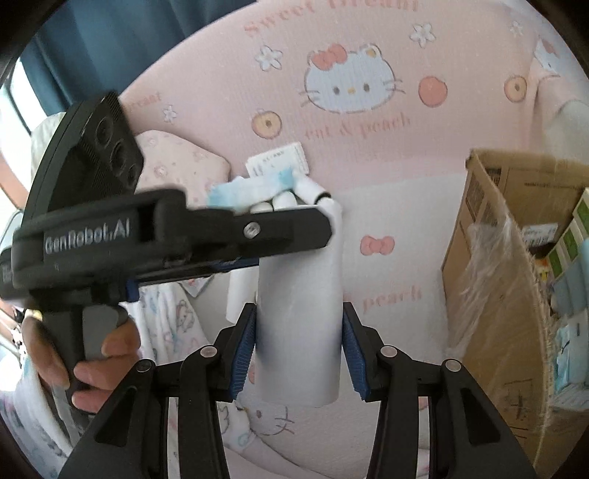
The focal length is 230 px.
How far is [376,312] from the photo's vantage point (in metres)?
0.281

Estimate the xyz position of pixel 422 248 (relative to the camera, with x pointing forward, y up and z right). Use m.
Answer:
(0.306, -0.001, 0.193)

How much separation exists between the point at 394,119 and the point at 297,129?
0.201 meters

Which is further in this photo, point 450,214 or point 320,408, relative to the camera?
point 450,214

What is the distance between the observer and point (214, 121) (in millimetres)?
452

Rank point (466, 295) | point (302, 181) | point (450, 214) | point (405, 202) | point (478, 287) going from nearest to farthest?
point (478, 287)
point (466, 295)
point (450, 214)
point (405, 202)
point (302, 181)

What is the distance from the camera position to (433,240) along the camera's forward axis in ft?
1.005

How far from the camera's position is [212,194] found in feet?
1.190

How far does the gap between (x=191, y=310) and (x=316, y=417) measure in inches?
9.76

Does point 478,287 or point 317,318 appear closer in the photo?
point 317,318

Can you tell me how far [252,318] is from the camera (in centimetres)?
10.6

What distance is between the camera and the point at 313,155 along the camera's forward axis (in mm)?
448

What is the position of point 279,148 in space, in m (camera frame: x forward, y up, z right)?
(0.451, 0.214, -0.034)

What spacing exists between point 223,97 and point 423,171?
454 mm

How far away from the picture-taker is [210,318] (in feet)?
1.188

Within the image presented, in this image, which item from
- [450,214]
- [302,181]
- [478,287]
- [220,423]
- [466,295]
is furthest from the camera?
[302,181]

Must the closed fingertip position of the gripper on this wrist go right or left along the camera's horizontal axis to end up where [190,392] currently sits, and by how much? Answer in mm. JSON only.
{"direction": "left", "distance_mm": 33}

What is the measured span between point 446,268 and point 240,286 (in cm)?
27.9

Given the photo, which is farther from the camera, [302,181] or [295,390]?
[302,181]

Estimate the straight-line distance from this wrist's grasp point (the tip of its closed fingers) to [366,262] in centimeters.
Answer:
22.6

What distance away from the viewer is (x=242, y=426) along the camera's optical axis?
0.744 ft

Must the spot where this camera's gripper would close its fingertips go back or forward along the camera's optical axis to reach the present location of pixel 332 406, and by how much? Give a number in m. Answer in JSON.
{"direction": "forward", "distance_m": 0.101}

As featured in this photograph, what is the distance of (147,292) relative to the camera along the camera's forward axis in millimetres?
282

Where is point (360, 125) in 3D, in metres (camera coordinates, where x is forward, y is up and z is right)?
(0.397, 0.248, 0.130)

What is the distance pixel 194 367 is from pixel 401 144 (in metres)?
0.487

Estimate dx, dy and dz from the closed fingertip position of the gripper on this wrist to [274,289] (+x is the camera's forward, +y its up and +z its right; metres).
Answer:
(-0.028, 0.018, -0.011)

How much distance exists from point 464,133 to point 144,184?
28.29 inches
